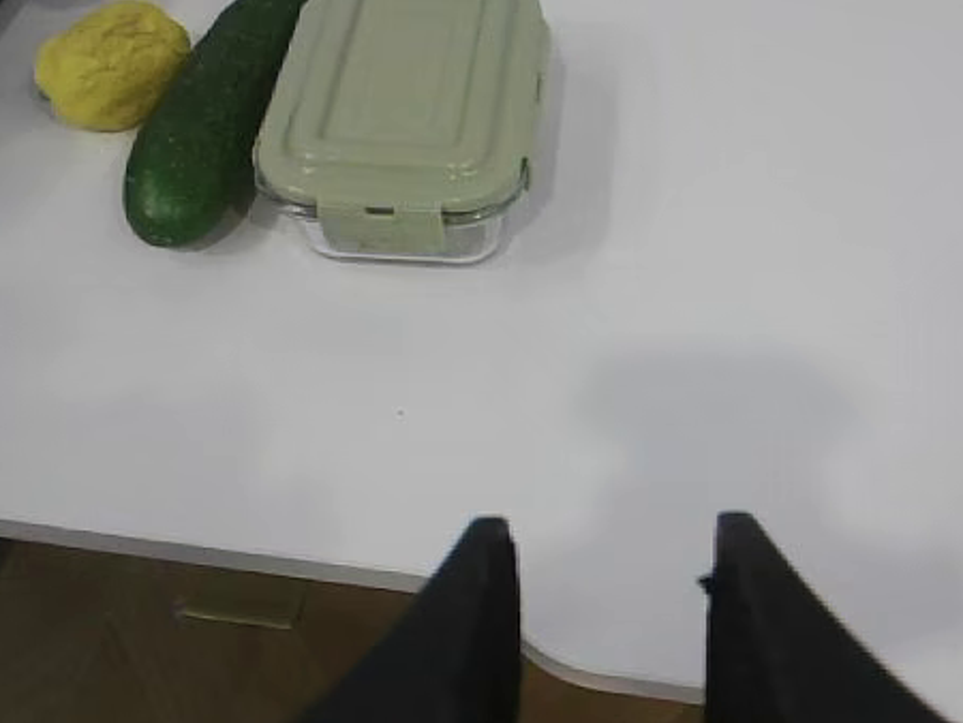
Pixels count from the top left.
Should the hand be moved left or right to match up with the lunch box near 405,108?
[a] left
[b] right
[a] left
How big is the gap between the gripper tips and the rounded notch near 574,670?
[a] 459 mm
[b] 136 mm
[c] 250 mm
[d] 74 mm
[c] 250 mm
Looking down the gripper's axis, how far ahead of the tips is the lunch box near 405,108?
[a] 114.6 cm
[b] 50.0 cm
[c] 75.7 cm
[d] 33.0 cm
[d] 33.0 cm
